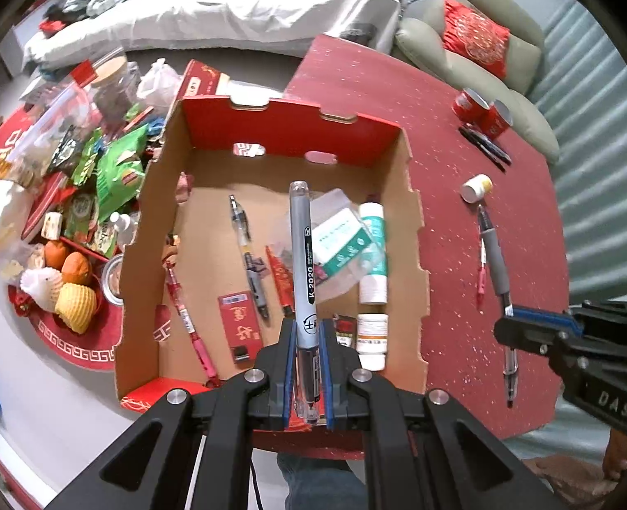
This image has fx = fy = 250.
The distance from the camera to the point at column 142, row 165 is 379 millimetres.
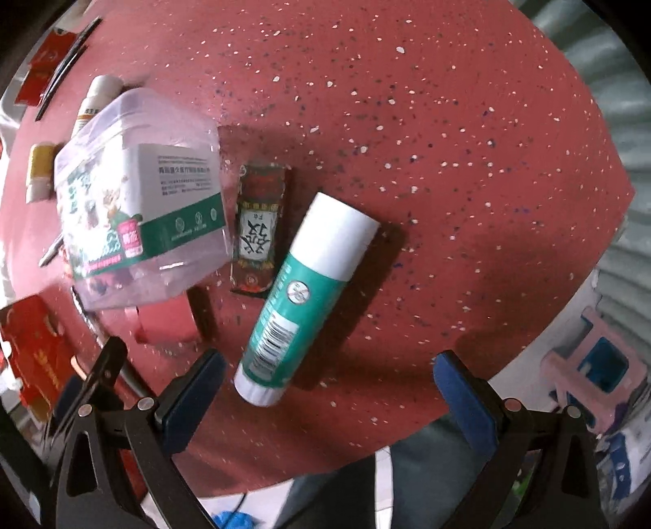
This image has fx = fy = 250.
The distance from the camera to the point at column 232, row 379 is 187 millimetres.
